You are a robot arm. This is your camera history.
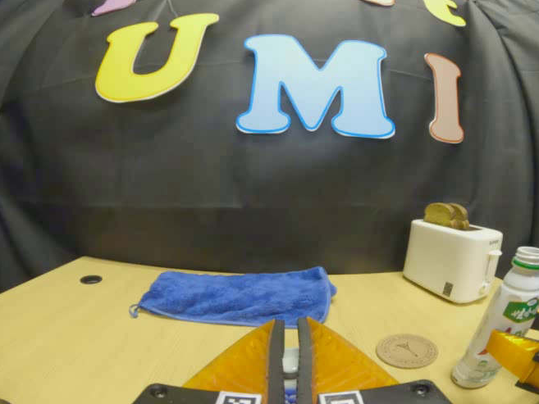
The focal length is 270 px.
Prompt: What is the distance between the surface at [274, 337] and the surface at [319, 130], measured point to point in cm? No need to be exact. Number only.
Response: 62

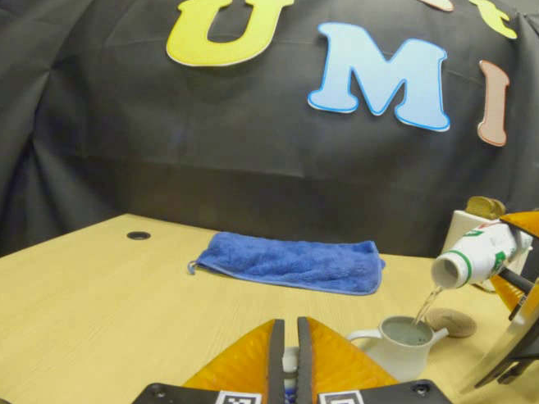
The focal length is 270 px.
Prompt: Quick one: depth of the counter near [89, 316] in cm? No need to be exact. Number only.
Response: 26

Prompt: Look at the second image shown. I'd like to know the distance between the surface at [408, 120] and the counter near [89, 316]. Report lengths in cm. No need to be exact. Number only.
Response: 85

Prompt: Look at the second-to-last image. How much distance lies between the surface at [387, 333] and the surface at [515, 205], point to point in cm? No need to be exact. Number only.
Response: 80

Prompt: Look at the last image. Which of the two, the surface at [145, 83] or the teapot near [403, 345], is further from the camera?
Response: surface at [145, 83]

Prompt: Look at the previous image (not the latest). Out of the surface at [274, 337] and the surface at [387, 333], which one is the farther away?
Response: surface at [387, 333]

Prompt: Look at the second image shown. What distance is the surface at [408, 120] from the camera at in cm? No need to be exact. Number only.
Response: 63

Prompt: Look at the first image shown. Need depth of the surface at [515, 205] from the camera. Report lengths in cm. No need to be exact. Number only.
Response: 66

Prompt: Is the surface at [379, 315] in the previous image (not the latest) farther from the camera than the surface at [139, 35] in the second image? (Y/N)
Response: N

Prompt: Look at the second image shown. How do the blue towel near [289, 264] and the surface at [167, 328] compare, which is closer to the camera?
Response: surface at [167, 328]

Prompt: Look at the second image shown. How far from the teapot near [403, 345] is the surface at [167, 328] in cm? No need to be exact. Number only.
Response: 27

